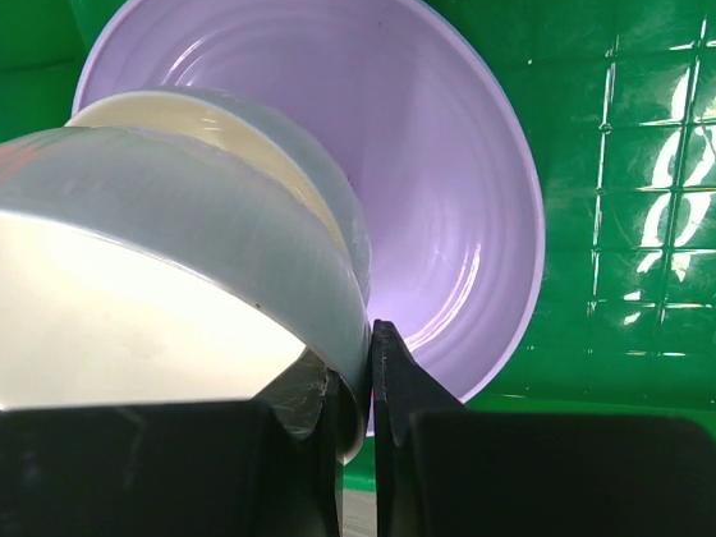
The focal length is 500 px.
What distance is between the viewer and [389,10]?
0.167m

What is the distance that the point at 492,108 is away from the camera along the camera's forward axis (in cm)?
16.3

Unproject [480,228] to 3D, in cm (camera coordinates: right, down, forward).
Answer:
(4.7, -1.5, 19.0)

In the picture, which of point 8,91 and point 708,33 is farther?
point 8,91

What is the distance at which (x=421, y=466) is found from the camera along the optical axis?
42 millimetres

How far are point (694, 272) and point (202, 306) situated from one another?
19.2 cm

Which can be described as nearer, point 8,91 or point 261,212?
point 261,212

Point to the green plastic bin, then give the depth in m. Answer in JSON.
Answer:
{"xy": [650, 155], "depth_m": 0.186}

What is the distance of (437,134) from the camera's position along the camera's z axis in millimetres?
187

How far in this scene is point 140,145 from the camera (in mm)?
99

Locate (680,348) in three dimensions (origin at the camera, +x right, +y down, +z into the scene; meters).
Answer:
(0.143, 0.035, 0.216)

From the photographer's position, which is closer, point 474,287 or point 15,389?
point 15,389

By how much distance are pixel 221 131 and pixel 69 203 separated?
58 millimetres

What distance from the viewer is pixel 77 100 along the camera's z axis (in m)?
0.196

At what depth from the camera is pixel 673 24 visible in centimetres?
16.6

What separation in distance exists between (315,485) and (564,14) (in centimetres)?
17.9

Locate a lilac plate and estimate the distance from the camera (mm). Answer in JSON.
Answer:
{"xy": [439, 155], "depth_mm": 190}

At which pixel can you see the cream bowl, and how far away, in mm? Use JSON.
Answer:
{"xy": [113, 308], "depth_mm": 155}

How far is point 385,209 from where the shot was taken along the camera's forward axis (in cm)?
20.8

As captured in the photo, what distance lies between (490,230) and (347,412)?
0.103 m
